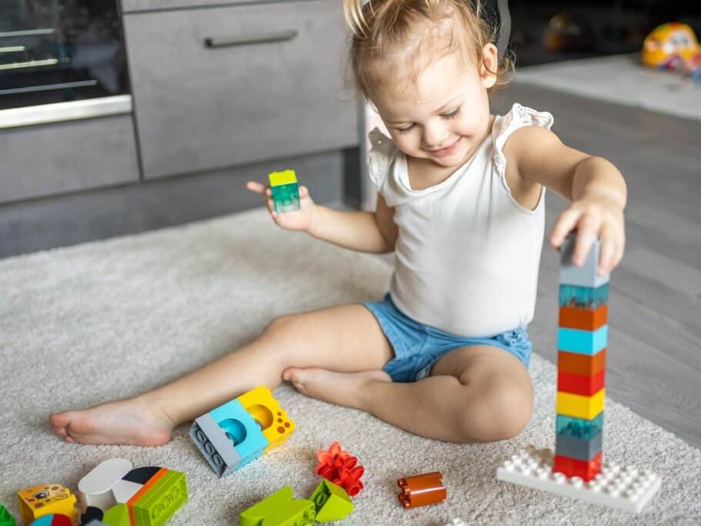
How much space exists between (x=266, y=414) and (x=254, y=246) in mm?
672

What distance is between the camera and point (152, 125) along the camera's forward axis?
63.8 inches

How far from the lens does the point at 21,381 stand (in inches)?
46.0

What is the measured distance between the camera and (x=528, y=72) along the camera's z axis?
3.26 meters

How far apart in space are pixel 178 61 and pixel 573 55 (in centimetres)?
237

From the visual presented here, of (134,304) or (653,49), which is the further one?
(653,49)

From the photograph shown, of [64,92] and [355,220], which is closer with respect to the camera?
[355,220]

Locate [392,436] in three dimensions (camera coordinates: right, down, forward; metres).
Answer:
(0.05, 0.22, 1.01)

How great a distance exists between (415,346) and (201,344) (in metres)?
0.37

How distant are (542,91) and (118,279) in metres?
1.91

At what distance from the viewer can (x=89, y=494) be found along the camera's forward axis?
34.2 inches

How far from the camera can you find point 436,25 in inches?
35.6

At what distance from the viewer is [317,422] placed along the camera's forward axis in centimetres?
105

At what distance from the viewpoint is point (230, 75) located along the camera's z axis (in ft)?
5.45

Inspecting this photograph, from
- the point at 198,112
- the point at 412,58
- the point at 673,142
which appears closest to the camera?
the point at 412,58

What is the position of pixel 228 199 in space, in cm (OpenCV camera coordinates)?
(-28, -15, 181)

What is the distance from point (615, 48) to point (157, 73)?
2658 mm

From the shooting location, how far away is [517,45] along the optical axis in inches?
134

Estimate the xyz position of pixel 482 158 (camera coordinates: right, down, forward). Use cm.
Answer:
(17, -13, 100)

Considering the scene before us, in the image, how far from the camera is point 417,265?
1074 millimetres

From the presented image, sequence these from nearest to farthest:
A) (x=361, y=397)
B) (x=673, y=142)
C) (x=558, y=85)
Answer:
(x=361, y=397), (x=673, y=142), (x=558, y=85)

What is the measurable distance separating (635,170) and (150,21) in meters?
1.23

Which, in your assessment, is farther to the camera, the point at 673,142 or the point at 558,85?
the point at 558,85
